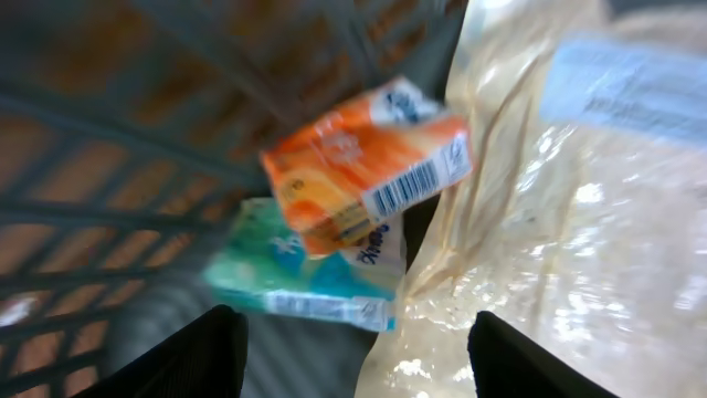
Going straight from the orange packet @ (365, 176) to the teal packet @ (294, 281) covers 4.6 cm.
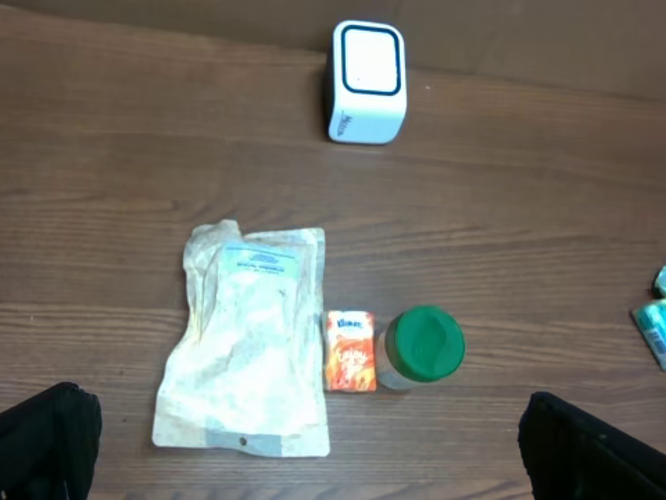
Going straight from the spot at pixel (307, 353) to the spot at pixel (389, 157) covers 27.8 cm.
